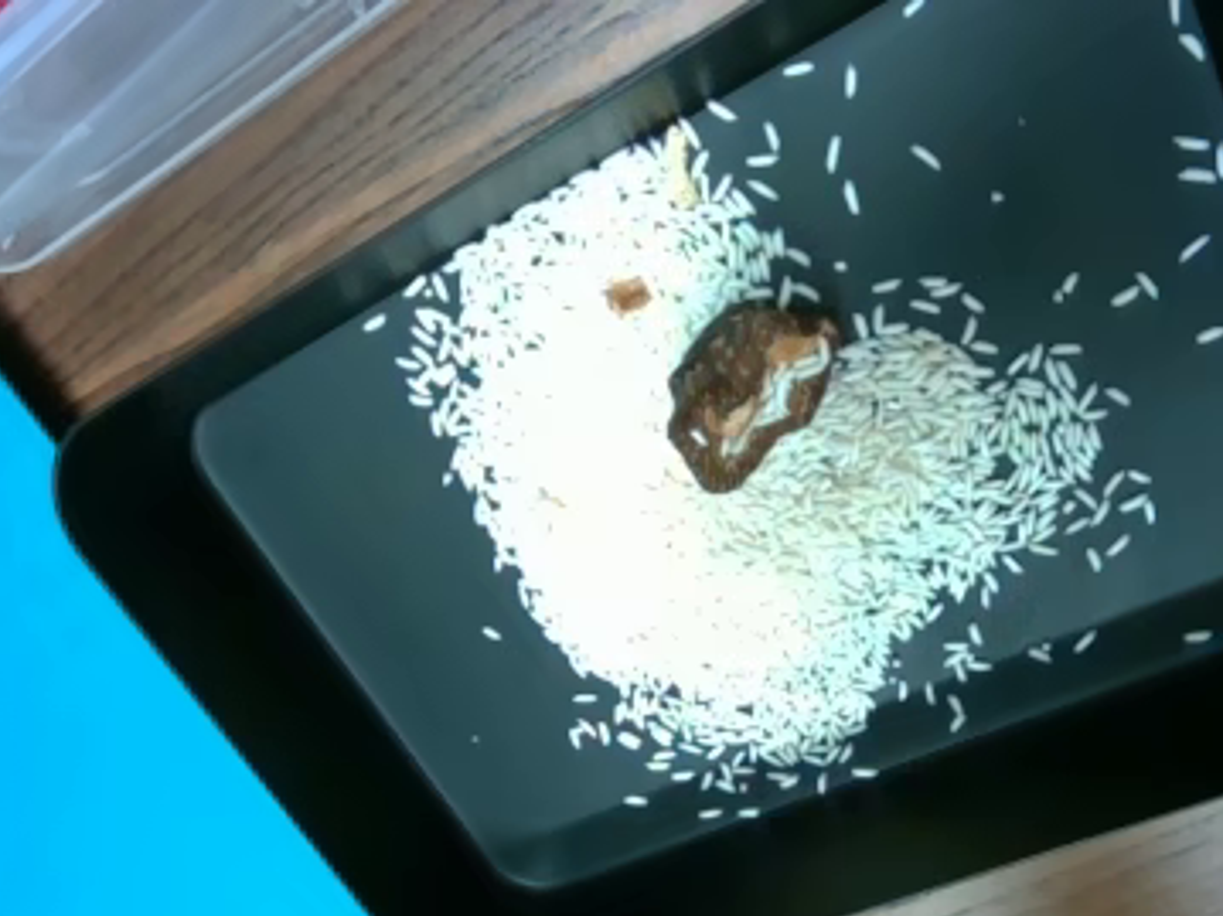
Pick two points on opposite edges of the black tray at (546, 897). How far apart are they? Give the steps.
Physical size ~ 19.6 cm
Edge pixels: (644, 81), (901, 892)
Size in the image = sqrt((901 - 644)**2 + (892 - 81)**2) = 851 px
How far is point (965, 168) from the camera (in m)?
0.23
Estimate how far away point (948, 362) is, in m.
0.24
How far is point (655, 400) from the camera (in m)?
0.26
